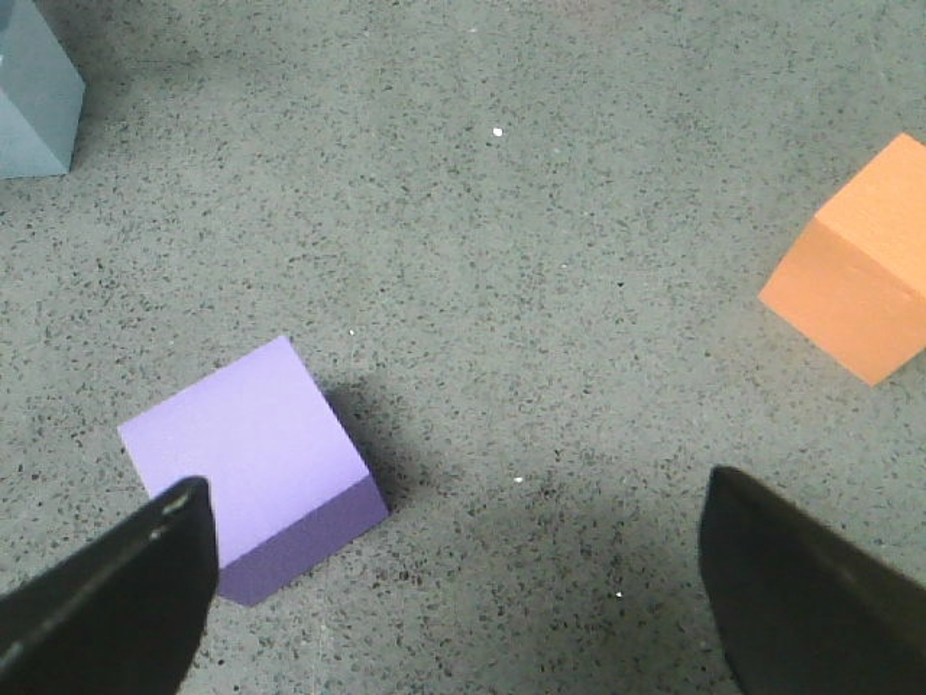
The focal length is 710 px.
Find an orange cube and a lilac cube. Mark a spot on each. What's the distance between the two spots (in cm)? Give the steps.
Orange cube: at (847, 285), depth ≈ 27.3 cm
Lilac cube: at (255, 427), depth ≈ 23.2 cm
Gap in the image plane ≈ 21.9 cm
Depth gap = 27.3 − 23.2 = 4.1 cm
Distance = √(gap in the image plane² + depth gap²) = √(21.9² + 4.1²) = 22.3 cm
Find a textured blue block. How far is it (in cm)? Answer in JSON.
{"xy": [39, 83], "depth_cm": 33.4}
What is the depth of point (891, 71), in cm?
37.8
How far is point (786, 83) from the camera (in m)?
0.38
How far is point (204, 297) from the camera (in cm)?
32.2
